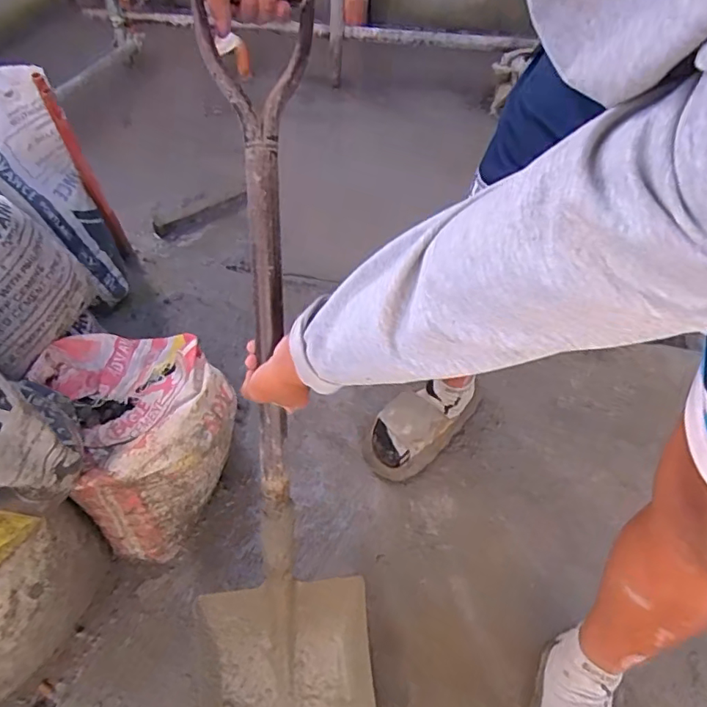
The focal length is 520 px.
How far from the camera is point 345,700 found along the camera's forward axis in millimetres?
708

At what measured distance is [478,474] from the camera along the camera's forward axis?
39.57 inches

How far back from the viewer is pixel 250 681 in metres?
0.69

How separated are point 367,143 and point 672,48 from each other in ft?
7.46

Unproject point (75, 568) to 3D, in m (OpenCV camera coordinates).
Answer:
(-0.409, 0.317, 0.736)

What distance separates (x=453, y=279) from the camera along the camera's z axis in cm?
27.5

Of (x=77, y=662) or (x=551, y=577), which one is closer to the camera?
(x=77, y=662)

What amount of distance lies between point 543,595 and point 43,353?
90.5 centimetres

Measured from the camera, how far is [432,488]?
38.74 inches

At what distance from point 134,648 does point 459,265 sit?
2.721ft

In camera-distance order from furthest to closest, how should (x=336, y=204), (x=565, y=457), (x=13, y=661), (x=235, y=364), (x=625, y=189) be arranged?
1. (x=336, y=204)
2. (x=235, y=364)
3. (x=565, y=457)
4. (x=13, y=661)
5. (x=625, y=189)

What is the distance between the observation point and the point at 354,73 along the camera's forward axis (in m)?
2.18

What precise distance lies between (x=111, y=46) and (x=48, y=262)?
5.739 ft

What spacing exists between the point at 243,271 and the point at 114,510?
30.48 inches

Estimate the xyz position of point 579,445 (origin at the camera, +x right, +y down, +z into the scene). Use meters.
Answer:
(0.438, 0.181, 1.058)

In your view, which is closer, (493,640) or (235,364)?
(493,640)

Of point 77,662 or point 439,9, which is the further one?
point 439,9

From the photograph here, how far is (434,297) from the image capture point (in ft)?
0.98

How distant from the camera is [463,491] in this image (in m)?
0.98

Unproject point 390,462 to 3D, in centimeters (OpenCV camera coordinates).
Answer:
(6.7, 20.4, 98.1)

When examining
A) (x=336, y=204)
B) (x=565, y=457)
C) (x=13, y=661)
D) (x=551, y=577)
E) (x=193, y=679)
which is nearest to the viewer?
(x=13, y=661)

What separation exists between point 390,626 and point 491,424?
0.44 m

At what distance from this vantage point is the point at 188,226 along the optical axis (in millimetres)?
1542
